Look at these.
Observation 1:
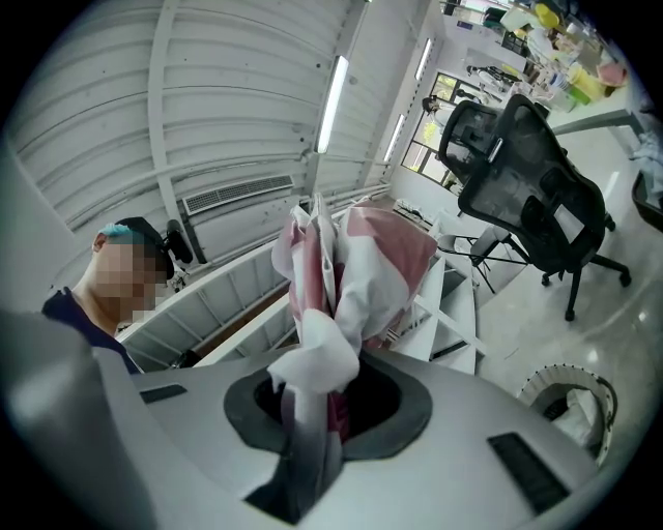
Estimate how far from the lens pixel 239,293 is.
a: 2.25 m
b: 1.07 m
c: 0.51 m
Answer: b
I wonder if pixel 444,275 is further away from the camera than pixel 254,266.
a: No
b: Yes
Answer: b
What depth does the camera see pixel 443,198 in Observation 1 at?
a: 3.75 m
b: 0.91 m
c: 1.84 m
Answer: a
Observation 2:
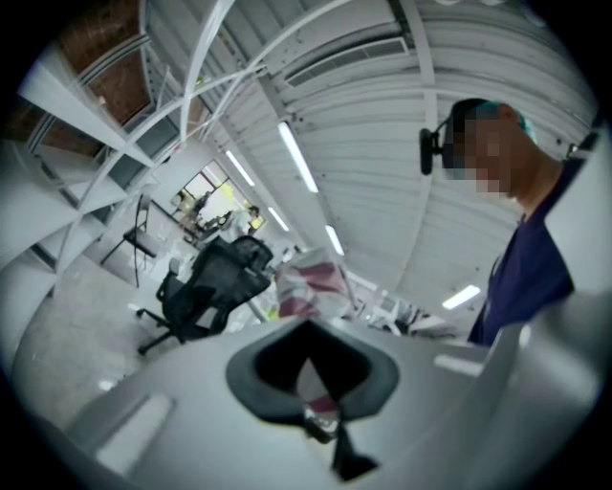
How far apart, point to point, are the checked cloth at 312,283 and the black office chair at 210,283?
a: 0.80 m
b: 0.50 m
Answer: a
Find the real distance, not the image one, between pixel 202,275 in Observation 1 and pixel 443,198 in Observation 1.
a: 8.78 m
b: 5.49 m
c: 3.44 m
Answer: b
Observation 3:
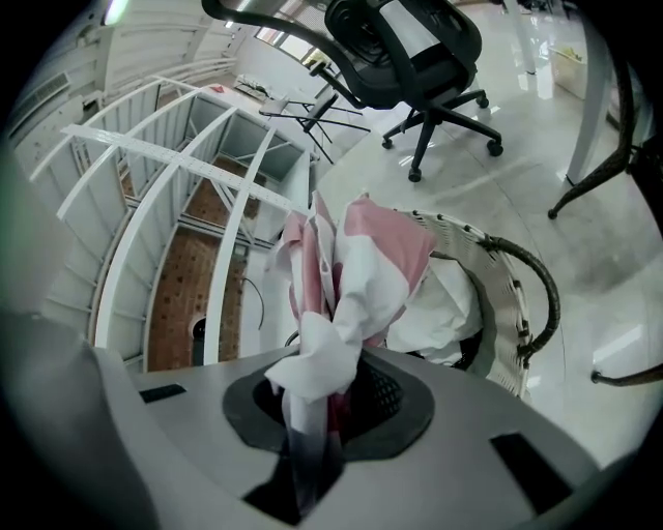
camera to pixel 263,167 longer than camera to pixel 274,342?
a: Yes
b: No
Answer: a
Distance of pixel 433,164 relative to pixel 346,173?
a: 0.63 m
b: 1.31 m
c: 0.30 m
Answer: a
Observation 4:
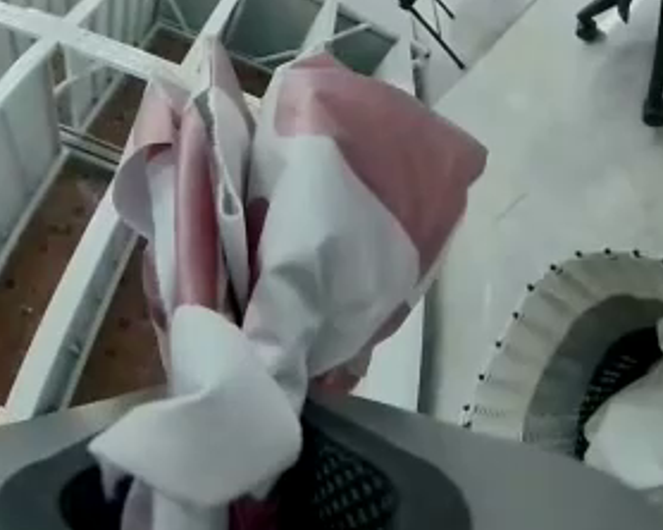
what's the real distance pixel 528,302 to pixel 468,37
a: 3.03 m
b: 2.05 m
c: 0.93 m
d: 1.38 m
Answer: d
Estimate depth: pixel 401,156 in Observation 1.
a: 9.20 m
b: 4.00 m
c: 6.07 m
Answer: b
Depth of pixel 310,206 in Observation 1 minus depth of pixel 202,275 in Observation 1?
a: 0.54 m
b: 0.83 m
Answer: b
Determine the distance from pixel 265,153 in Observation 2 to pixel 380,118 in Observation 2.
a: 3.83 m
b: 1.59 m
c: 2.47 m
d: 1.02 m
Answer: c
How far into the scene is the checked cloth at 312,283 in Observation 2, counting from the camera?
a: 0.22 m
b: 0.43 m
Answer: a
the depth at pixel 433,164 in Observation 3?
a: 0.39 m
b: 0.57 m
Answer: b
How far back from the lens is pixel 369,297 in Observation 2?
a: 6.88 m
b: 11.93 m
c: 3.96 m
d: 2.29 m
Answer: c
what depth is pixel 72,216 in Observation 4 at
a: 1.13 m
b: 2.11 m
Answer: a
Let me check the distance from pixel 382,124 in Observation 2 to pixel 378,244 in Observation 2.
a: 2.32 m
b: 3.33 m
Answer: a
